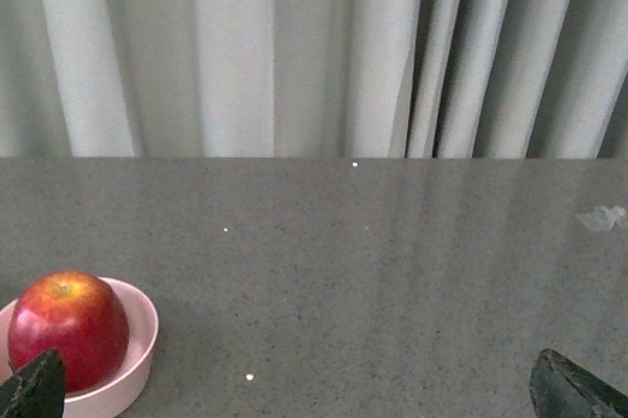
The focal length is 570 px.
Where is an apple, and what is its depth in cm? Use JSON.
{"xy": [70, 311], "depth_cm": 35.6}
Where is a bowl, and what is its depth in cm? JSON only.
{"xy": [91, 408], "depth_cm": 35.9}
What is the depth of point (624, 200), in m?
0.63
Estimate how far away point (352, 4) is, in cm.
62.5
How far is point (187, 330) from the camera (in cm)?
45.1
